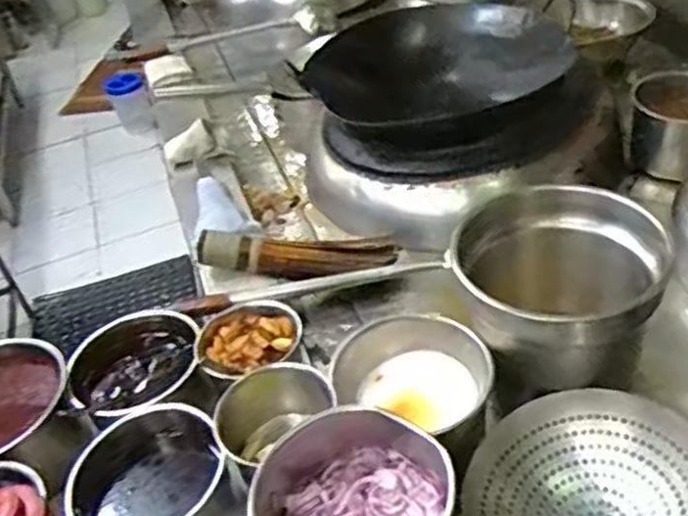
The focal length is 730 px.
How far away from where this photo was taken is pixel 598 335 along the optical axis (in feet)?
2.346

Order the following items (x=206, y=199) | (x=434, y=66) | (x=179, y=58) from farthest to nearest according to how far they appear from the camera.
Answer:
(x=179, y=58) → (x=434, y=66) → (x=206, y=199)

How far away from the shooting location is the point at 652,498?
70.1 cm

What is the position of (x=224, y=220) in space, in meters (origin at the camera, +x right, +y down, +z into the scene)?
(-0.186, -0.060, 1.161)

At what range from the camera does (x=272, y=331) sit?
2.880 feet

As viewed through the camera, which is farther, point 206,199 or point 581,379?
point 206,199

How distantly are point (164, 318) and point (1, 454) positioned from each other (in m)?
0.240

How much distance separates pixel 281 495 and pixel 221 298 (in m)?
0.342

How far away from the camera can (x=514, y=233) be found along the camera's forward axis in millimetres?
846

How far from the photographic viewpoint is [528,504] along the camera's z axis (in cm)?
74.2

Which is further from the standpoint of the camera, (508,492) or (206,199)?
(206,199)

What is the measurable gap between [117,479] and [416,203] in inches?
22.54

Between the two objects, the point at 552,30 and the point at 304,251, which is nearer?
the point at 304,251

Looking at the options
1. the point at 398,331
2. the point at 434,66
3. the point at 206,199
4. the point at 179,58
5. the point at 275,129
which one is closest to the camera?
the point at 398,331

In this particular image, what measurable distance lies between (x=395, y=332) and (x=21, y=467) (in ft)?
1.368

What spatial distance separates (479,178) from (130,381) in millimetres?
572

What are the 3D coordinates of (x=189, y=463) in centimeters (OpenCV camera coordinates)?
(-16.3, 21.8, 80.0)

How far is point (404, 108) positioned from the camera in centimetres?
134.1

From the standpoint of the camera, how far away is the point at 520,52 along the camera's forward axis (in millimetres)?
1304

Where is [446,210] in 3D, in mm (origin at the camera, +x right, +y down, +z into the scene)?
(161, -75, 1125)

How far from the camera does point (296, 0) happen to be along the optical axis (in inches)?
74.78

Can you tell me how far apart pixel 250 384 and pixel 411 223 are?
444 millimetres

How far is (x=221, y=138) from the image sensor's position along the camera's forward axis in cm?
135.2
